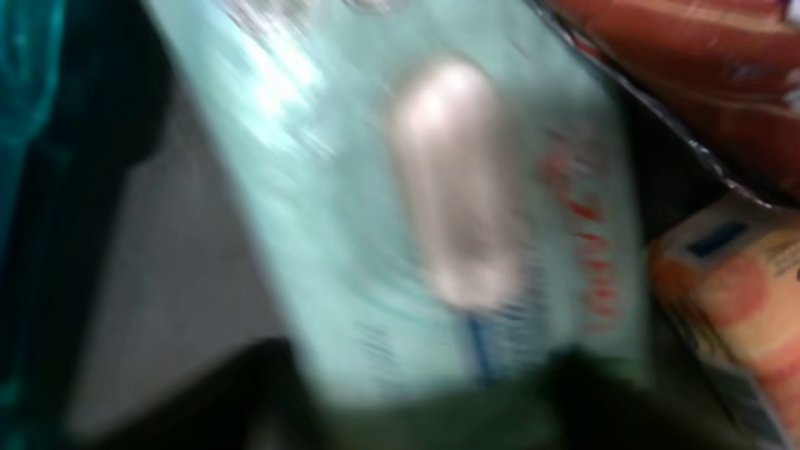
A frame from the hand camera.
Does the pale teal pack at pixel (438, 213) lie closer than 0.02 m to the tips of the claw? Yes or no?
No.

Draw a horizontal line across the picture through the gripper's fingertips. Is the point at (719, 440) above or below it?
Below.

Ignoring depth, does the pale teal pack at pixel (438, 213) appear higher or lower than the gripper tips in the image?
Higher.

